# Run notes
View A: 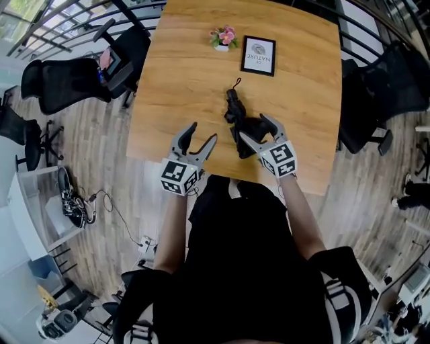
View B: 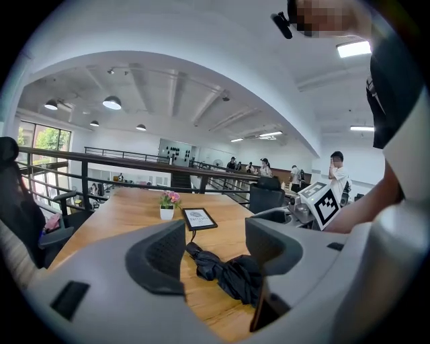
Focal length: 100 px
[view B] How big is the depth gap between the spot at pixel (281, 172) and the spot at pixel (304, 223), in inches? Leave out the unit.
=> 169.2
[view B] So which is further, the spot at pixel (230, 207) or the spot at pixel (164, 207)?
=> spot at pixel (230, 207)
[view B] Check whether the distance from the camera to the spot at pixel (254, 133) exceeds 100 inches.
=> Yes.
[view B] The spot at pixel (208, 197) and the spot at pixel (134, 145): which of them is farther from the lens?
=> spot at pixel (134, 145)
